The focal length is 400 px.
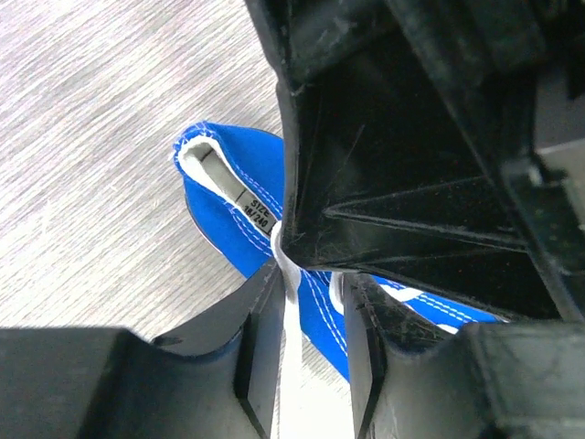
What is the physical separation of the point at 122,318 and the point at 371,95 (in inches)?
8.26

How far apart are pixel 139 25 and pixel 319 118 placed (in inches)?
8.81

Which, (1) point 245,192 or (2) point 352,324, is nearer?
(2) point 352,324

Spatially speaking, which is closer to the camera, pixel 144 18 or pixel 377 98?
pixel 377 98

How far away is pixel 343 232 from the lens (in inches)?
3.80

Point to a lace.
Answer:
(290, 283)

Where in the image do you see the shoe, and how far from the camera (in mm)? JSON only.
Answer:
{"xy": [242, 197], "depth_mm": 176}

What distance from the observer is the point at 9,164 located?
23.3 centimetres

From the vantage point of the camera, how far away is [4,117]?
0.772ft

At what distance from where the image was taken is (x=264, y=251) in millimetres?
171

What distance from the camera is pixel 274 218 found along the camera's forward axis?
19.1cm

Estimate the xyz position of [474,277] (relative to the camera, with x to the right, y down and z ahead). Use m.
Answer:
(0.038, 0.012, 0.079)

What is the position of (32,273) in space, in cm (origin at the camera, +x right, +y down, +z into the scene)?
(-14.4, 3.0, 22.7)

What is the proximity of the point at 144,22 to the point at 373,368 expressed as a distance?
0.821 feet

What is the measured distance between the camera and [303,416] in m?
0.223

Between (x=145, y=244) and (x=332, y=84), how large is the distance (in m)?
0.194

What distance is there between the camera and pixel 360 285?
0.112m

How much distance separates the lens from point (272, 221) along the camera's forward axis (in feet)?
0.614

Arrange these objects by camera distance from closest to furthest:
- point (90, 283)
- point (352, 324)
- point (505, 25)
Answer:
1. point (505, 25)
2. point (352, 324)
3. point (90, 283)
